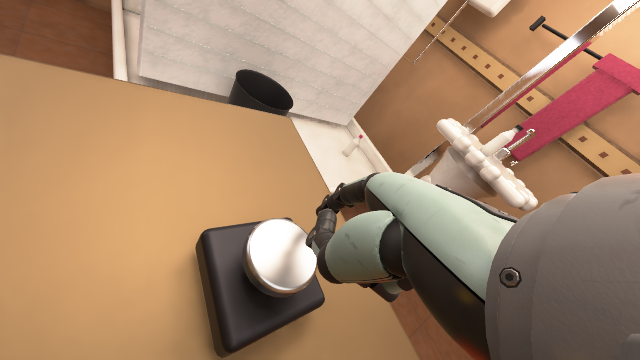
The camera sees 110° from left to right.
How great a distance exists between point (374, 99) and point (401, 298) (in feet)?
6.85

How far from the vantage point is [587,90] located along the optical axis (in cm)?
140.9

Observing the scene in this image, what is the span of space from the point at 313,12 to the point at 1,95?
135.4 cm

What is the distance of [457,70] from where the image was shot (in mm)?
2020

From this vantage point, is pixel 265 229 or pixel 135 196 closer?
pixel 265 229

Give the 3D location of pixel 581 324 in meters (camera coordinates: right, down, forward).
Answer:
(0.036, 0.020, 0.031)

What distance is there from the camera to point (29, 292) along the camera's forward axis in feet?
0.48

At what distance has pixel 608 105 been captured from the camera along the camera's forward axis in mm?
1355

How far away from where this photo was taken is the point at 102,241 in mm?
182

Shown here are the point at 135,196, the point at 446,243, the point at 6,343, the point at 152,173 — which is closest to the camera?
the point at 446,243

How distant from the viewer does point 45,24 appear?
1281 mm

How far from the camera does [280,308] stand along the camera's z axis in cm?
19.1

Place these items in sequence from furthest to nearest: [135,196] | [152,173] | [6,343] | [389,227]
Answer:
[152,173] > [135,196] > [6,343] > [389,227]

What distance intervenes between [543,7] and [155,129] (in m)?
2.54

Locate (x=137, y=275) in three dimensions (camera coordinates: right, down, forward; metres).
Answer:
(-0.146, 0.076, 0.180)

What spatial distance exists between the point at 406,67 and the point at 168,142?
2.62 metres

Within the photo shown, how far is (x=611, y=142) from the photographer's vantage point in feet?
4.54

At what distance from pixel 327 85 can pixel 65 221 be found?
1.71 metres

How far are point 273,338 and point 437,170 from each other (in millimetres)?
1467

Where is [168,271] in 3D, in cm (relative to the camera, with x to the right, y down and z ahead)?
(-13.0, 7.9, 19.3)

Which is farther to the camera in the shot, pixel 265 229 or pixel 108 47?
pixel 108 47

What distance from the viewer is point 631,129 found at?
4.430ft

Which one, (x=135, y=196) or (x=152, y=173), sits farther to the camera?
(x=152, y=173)
